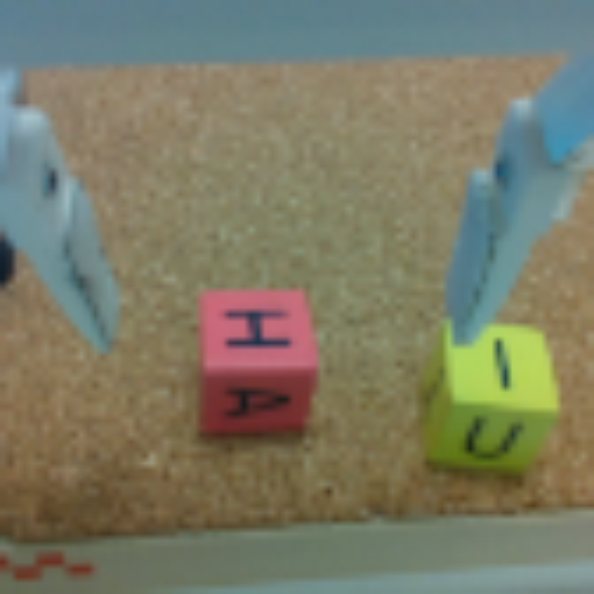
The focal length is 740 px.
Q: Who's closer to the camera, the yellow letter block at (491, 399) or the spot at (137, 286)?
A: The yellow letter block at (491, 399)
Q: What's the z-distance of the red letter block at (258, 364) from the camera in centimeters?
A: 23 cm
Q: Farther one, the spot at (385, 307) or the spot at (180, 519)?
A: The spot at (385, 307)
Q: I'm trying to figure out how much farther back the spot at (222, 258) is than the spot at (399, 484). Any idea in centimeters?
A: 6 cm
Q: Which has the lower depth value, the spot at (279, 314) or the spot at (293, 187)?
A: The spot at (279, 314)
Q: Not the pixel distance, the real one: how far is the yellow letter block at (491, 399) from the red letter block at (258, 364) in centimeters?
A: 7 cm
Q: How far is the spot at (385, 307) to the spot at (399, 484) in centimeters?
A: 8 cm
